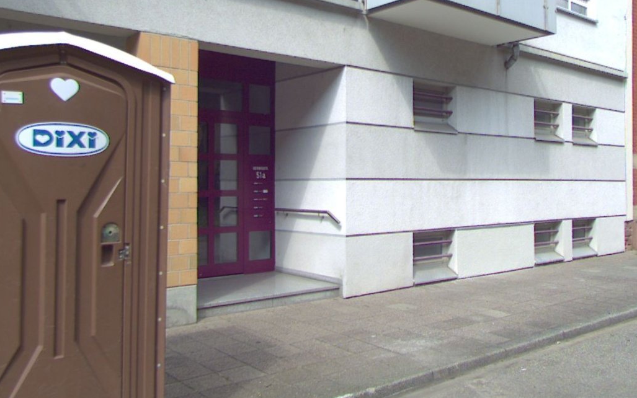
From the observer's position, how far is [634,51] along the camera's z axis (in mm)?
12392

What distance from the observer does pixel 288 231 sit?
8.69 meters

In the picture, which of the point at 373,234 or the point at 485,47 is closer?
the point at 373,234

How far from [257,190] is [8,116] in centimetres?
569

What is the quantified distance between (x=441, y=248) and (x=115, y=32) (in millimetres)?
5288

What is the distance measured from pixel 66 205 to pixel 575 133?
33.5ft

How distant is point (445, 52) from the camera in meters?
8.70

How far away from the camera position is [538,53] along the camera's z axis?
1015 centimetres

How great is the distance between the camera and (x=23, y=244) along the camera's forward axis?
313cm

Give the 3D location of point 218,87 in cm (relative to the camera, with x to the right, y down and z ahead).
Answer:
(-161, -177, 1014)

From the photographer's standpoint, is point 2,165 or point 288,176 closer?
point 2,165

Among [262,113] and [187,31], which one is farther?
[262,113]

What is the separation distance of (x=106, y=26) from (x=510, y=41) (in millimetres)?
6276

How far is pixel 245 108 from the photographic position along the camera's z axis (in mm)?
9512

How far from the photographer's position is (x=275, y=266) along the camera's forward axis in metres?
8.84

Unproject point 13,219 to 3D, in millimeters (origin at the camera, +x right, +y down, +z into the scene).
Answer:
(-1473, 94, 3099)

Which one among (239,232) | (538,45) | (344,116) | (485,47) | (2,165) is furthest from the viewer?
(538,45)

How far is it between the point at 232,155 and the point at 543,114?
5661 millimetres

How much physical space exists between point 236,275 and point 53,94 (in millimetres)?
5452

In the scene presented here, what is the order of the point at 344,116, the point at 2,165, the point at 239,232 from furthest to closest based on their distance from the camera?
the point at 239,232 > the point at 344,116 > the point at 2,165

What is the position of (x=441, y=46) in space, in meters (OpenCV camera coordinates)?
(1.78, -2.10, 8.66)

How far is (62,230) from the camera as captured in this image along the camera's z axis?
10.6 ft

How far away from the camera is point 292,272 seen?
8553 millimetres
